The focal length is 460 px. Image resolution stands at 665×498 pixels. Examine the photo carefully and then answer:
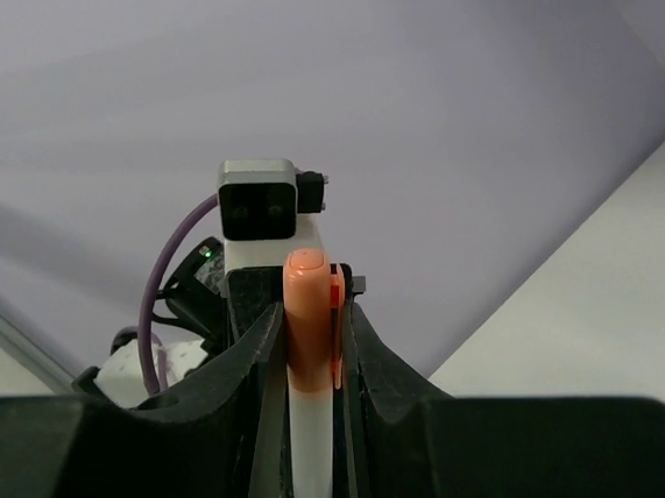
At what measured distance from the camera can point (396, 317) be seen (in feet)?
2.53

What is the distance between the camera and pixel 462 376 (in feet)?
2.09

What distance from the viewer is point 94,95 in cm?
66.9

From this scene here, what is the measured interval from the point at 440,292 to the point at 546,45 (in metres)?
0.43

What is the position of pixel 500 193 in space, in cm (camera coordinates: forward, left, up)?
(75.6, -27.5, 9.1)

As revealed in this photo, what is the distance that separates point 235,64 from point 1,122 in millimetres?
348

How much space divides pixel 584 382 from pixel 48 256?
0.73 meters

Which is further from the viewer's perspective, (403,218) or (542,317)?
(403,218)

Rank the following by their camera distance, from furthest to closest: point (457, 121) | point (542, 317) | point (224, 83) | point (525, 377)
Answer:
point (457, 121)
point (224, 83)
point (542, 317)
point (525, 377)

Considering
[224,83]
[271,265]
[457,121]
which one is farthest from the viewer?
[457,121]

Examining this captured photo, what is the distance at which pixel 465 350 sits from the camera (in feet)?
2.24

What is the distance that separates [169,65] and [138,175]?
167 mm

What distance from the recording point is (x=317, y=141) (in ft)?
2.36

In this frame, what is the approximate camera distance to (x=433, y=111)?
0.73 metres

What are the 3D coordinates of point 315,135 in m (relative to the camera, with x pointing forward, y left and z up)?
(0.718, 0.027, 0.176)

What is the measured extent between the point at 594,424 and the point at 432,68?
761mm

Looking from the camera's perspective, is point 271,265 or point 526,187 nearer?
point 271,265

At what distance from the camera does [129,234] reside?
0.70 meters

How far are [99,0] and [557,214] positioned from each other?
77.7cm

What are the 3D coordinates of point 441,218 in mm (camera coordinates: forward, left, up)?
(754, -179, 50)

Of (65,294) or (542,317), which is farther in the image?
(65,294)

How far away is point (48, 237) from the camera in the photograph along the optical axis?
2.245 ft

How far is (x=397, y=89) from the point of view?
0.72 m
